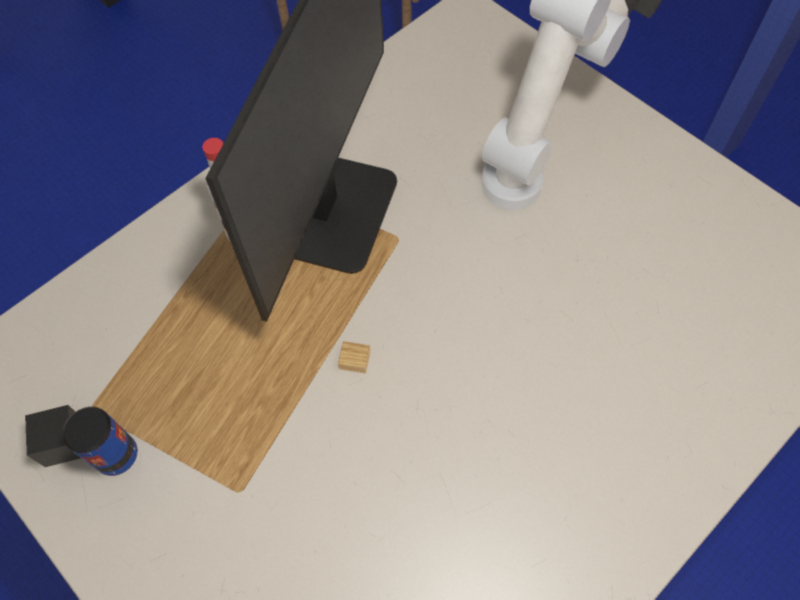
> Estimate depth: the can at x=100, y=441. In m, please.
1.05 meters.
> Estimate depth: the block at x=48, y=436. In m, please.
1.12 meters.
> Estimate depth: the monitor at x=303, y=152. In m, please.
1.10 meters.
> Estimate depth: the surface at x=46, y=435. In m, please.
1.12 meters.
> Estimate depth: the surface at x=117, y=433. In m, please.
1.09 meters.
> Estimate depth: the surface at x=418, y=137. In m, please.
1.44 meters.
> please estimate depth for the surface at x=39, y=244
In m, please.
2.35 meters.
